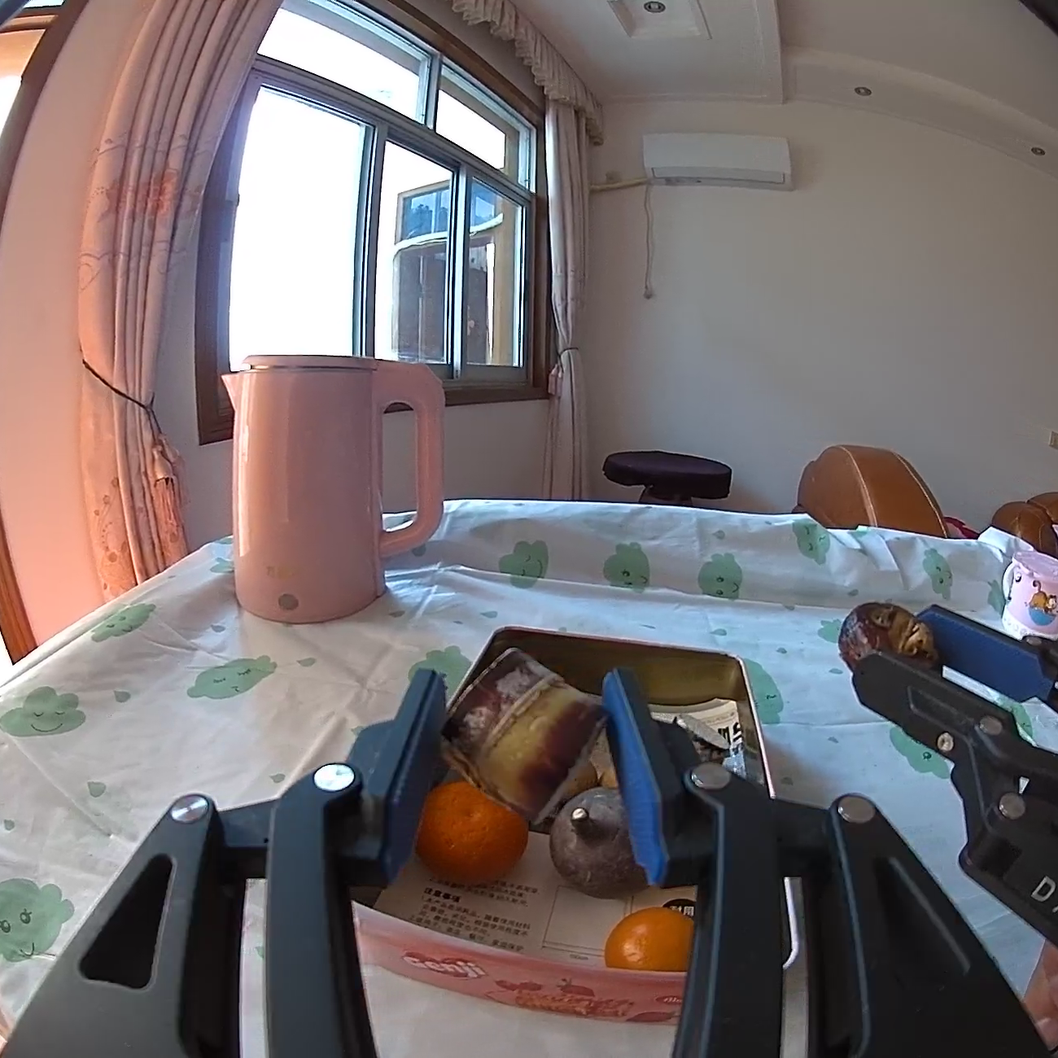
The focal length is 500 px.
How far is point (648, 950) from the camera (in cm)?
11.8
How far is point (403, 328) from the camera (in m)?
1.564
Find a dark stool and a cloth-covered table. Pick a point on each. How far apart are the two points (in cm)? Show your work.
Dark stool: at (668, 473), depth ≈ 202.6 cm
Cloth-covered table: at (131, 733), depth ≈ 21.6 cm
Offset in the image plane ≈ 96.8 cm
Depth offset = 202.6 − 21.6 = 181.0 cm
Total distance = √(offset in the image plane² + depth offset²) = √(96.8² + 181.0²) = 205.3 cm
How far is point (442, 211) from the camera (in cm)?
157.5
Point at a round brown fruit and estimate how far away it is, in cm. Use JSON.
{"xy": [595, 843], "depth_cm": 15.5}
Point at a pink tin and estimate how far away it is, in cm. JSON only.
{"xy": [497, 977], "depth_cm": 11.1}
